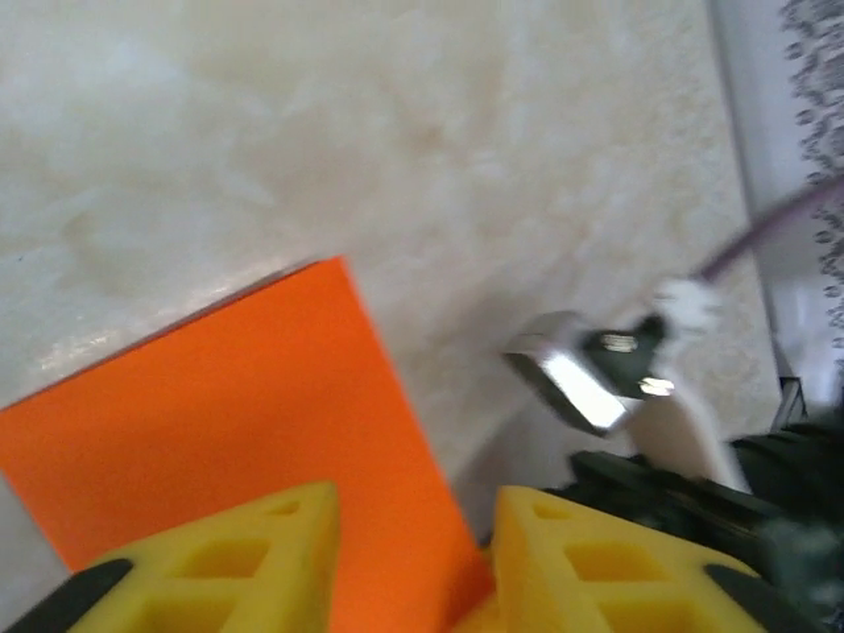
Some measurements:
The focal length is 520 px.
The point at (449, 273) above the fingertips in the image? yes
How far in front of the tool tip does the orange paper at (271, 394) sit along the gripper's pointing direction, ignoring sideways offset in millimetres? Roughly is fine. 56
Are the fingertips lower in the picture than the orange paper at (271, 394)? yes
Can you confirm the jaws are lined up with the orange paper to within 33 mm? no
